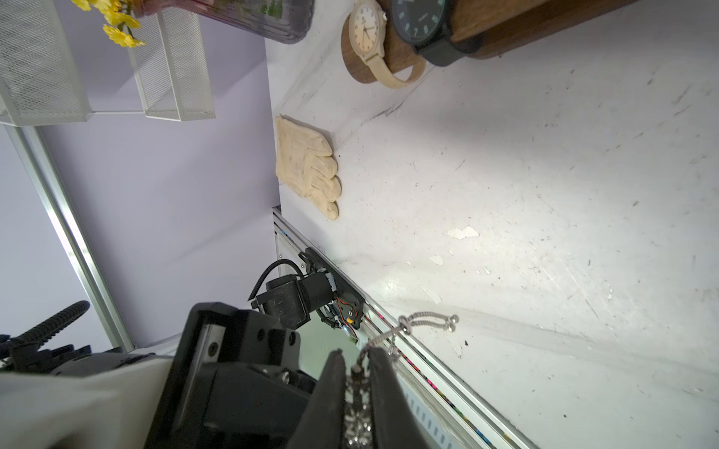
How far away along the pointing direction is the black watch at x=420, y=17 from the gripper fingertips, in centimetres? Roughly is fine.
12 cm

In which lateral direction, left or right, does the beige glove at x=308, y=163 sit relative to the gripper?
Left

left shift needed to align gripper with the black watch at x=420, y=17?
No

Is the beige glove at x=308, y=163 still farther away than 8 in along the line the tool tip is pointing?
Yes

